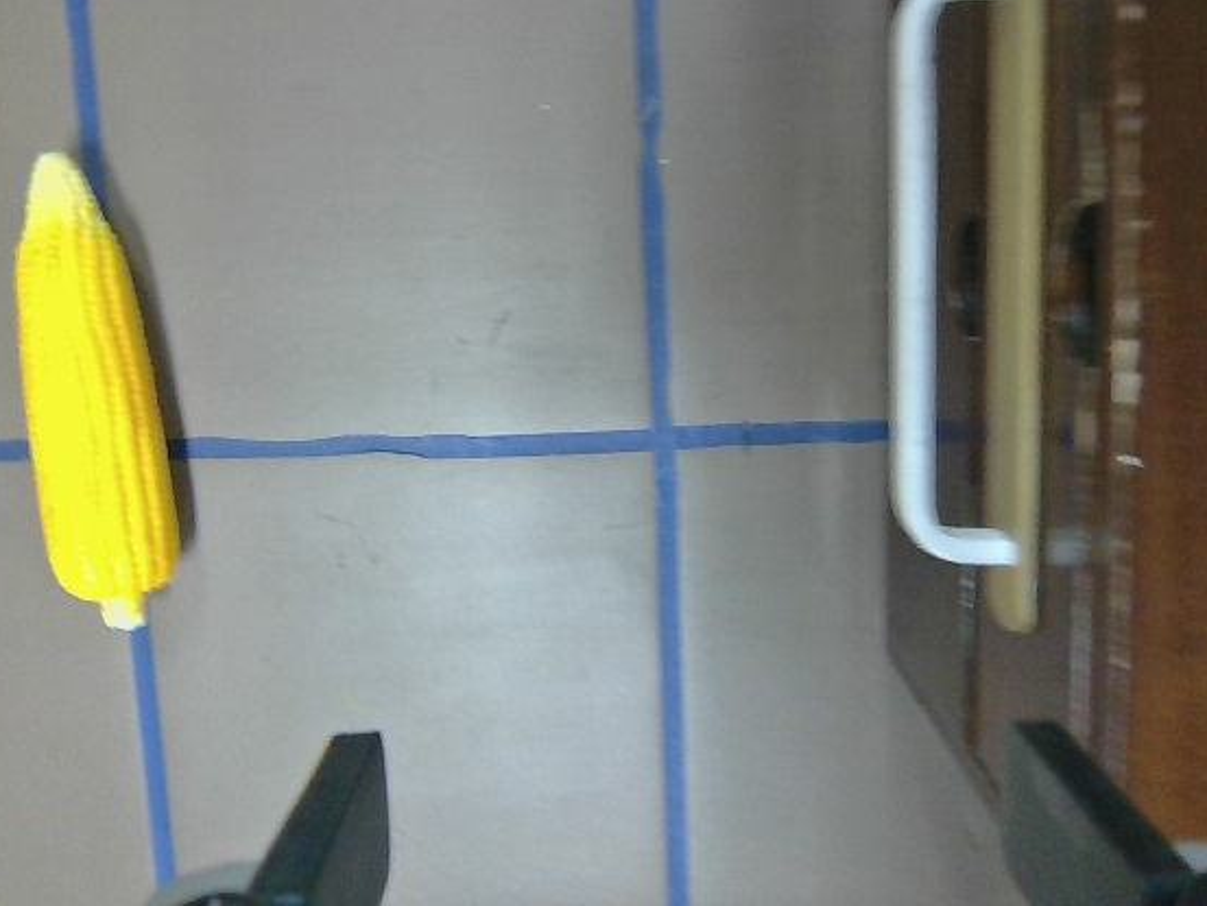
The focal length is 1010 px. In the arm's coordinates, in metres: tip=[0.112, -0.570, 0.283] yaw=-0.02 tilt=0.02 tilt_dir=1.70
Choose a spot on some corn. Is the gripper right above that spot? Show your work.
Corn: at (94, 431)
Going straight down, the gripper lands at: (643, 452)
Offset right in the picture ≈ -0.222 m
Offset up in the picture ≈ 0.020 m
Picture right, in the arm's axes = (cos(yaw), sin(yaw)) = (cos(-0.02), sin(-0.02)) = (1.000, -0.020)
Picture up, in the arm's axes = (-sin(yaw), cos(yaw)) = (0.020, 1.000)
Move = offset right * picture right + offset up * picture up = -0.222 * (1.000, -0.020) + 0.020 * (0.020, 1.000) = (-0.222, 0.024) m
Target = tip + move = (0.112, -0.570) + (-0.222, 0.024) = (-0.110, -0.546) m
Length of the move = sqrt((-0.222)^2 + 0.024^2) = 0.223 m
Lined up (within 0.02 m)? 0.223 >= 0.02, so no
